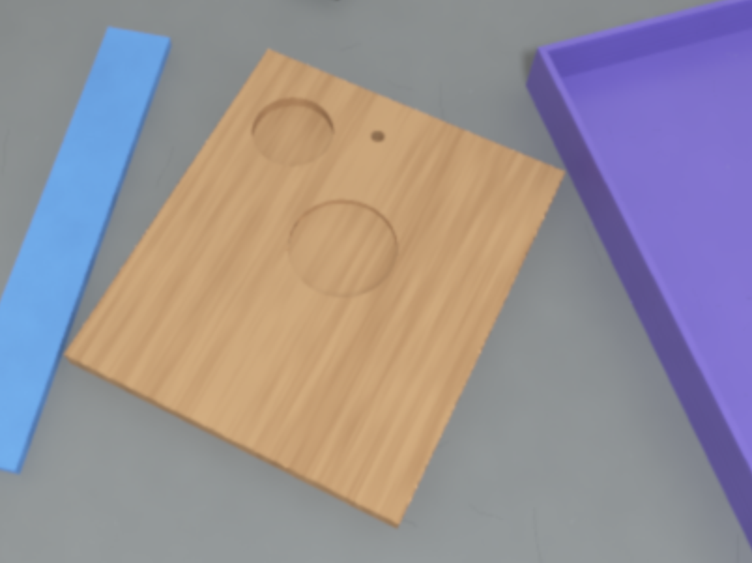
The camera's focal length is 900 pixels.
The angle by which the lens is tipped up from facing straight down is 26 deg.
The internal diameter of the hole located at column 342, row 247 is 0.049 metres.
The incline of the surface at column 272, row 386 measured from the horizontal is 0 deg.
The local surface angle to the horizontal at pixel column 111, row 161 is 0 deg.
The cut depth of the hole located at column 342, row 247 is 0.004 metres.
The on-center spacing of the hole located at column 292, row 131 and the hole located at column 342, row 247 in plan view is 0.066 metres.
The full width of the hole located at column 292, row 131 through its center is 0.039 metres.
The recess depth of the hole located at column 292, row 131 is 0.007 metres.
